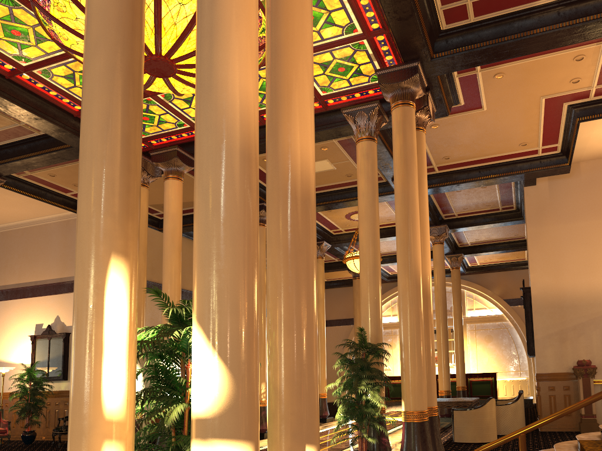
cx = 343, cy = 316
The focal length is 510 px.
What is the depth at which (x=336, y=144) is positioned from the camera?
34.6 feet

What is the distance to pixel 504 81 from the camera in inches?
335

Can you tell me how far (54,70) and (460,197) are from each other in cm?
986

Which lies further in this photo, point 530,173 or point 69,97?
point 530,173

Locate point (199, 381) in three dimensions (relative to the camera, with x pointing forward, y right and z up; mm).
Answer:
(2572, -711, -327)

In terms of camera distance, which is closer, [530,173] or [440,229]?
[530,173]

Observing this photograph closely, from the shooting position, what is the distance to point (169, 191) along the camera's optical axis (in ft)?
32.2

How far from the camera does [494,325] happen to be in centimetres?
2317

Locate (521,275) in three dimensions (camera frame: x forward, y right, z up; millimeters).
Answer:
(23082, 8099, 1843)

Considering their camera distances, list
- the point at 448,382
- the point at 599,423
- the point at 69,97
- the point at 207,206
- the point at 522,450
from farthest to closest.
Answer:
the point at 448,382 → the point at 599,423 → the point at 69,97 → the point at 522,450 → the point at 207,206

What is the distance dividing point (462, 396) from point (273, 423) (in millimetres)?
16371

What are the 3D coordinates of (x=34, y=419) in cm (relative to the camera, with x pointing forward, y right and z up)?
(1306, -780, -264)

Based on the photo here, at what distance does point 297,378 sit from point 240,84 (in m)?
1.77

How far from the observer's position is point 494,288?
23408 mm

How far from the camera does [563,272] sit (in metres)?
12.1

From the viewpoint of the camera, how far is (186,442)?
11.0 feet

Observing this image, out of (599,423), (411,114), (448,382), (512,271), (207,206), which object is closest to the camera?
(207,206)

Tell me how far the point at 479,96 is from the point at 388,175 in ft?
9.86

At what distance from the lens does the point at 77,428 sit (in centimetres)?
280

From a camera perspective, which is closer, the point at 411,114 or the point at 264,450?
the point at 411,114

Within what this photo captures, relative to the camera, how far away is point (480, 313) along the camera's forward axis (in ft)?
76.8

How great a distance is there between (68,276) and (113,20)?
41.9ft

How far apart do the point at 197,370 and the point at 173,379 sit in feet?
3.38
